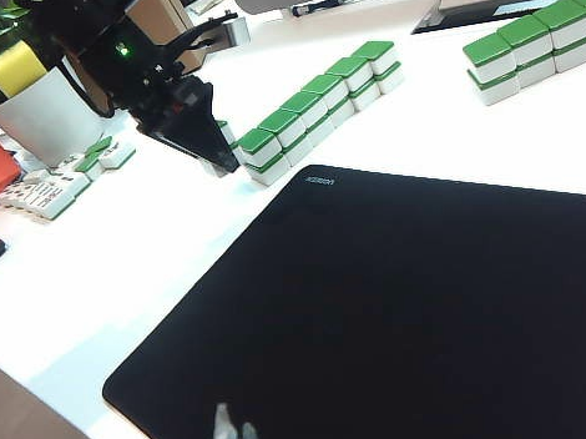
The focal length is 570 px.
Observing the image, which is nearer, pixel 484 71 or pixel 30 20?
pixel 30 20

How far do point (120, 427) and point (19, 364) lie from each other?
0.611 feet

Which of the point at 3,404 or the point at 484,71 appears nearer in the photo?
the point at 484,71

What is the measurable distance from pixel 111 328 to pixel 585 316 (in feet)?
1.283

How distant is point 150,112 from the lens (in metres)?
0.486

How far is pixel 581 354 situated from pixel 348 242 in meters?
0.195

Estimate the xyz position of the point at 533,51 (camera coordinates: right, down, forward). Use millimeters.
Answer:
(207, -145, 491)

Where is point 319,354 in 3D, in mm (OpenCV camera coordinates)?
(18, 91, 382)

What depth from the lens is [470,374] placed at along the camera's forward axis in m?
0.321

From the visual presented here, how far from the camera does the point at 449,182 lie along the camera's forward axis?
1.491 feet

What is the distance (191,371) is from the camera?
16.83 inches

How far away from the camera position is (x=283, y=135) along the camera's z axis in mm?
579

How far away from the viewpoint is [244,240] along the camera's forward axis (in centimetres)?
52.8

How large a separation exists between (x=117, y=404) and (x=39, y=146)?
61.4cm

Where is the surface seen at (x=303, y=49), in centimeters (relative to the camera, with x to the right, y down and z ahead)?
(1.6, -25.4, 84.5)

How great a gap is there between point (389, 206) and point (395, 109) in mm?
160

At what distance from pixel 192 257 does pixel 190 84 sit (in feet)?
0.556

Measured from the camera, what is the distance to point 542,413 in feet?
0.943

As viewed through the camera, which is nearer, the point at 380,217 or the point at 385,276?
the point at 385,276

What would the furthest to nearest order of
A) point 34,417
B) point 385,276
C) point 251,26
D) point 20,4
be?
point 34,417
point 251,26
point 20,4
point 385,276

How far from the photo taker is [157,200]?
0.683m

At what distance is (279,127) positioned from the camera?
57.6cm

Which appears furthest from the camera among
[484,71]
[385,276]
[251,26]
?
[251,26]
